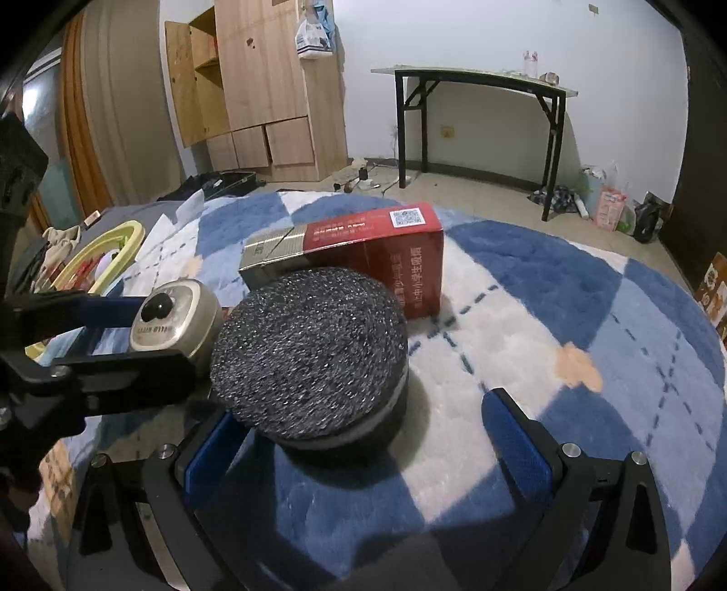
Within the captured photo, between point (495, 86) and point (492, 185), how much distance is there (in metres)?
0.672

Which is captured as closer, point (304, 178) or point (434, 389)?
point (434, 389)

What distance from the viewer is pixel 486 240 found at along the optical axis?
0.688 ft

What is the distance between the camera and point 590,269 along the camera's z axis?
6.65 inches

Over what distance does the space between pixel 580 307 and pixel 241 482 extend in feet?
0.731

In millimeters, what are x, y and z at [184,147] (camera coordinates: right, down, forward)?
(-1349, -1217, 1520)

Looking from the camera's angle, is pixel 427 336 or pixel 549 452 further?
pixel 427 336

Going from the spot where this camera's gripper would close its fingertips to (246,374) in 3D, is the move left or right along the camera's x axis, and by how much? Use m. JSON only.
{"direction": "left", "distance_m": 0.045}

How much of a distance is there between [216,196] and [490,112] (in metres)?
1.818

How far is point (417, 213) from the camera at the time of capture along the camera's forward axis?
0.442 feet

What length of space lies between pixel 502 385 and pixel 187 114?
8.008 ft

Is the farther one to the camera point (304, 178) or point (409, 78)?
point (304, 178)

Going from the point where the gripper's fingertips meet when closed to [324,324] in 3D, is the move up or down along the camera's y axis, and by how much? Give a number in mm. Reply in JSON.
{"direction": "up", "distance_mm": 31}

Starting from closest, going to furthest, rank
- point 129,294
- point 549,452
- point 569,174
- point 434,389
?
point 549,452, point 434,389, point 129,294, point 569,174

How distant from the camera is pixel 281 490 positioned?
0.343 feet

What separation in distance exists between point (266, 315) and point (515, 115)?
6.259 ft

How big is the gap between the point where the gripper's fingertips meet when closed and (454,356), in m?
0.051

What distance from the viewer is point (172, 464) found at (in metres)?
0.061

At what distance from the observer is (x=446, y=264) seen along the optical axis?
0.197 metres

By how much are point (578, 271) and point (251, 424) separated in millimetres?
230

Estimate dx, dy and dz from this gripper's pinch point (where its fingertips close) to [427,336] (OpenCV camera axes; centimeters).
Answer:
(3.4, -2.2, 2.8)

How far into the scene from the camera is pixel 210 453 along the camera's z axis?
7.3cm

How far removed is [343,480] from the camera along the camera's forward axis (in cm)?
10.7

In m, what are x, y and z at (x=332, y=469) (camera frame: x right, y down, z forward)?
(-0.014, 0.070, 0.111)

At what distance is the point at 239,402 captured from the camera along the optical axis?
0.291 ft

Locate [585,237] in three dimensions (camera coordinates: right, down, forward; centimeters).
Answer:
(116.8, -38.9, 112.6)

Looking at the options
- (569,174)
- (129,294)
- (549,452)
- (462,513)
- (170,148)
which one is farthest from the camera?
(170,148)
